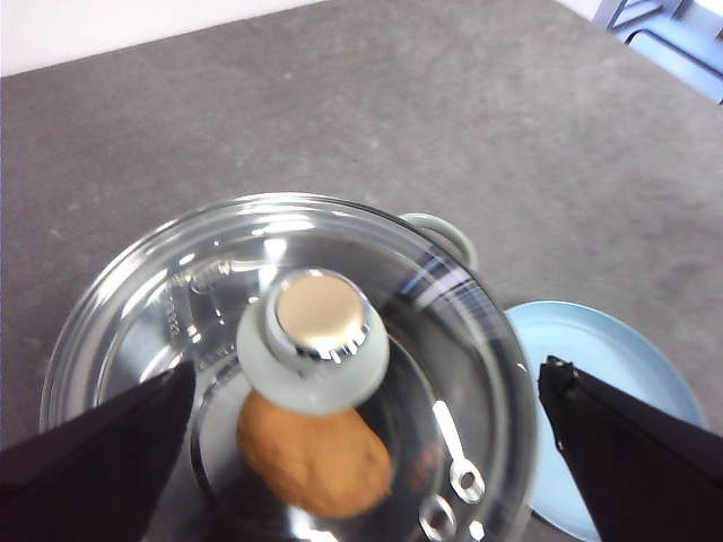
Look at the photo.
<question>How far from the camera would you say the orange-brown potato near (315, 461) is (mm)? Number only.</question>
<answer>277</answer>
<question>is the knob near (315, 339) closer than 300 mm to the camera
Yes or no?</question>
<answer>yes</answer>
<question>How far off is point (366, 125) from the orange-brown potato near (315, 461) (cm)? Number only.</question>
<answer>44.3</answer>
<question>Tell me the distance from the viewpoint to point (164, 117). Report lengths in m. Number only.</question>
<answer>0.568</answer>
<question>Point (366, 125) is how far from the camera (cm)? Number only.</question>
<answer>62.0</answer>
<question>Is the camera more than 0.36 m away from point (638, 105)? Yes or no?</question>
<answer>yes</answer>
